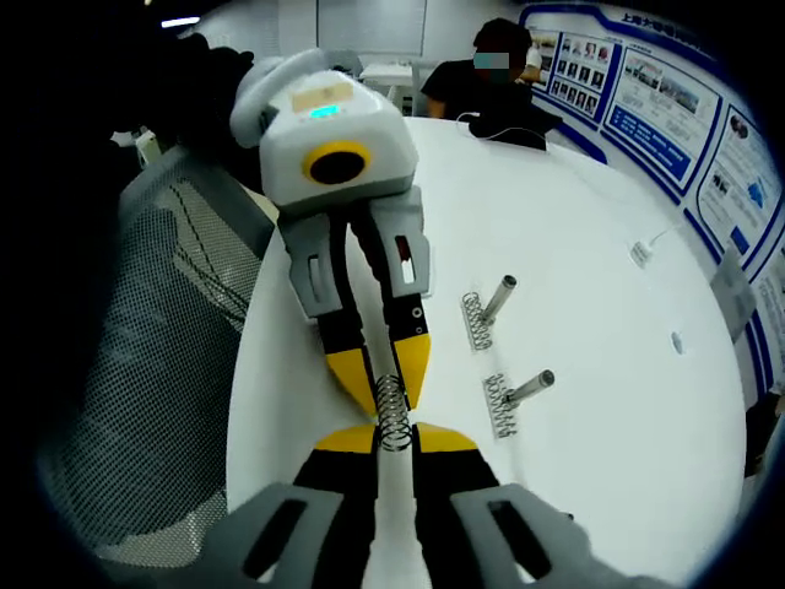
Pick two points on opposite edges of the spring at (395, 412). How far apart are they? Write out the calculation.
True size ≈ 1.6 cm
Endpoints: (377, 415), (408, 410)
Size in pixels = √((408 − 377)² + (415 − 410)²) = 31 px
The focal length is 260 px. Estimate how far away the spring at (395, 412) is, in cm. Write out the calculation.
Distance = focal length × true size / size in pixels = 260 × 1.6 / 31 = 13.4 cm
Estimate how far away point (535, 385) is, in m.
0.148
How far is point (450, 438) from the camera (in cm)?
8.7
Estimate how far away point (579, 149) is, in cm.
183.7
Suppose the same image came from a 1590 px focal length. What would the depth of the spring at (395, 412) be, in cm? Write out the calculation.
Distance = focal length × true size / size in pixels = 1590 × 1.6 / 31 = 82.1 cm
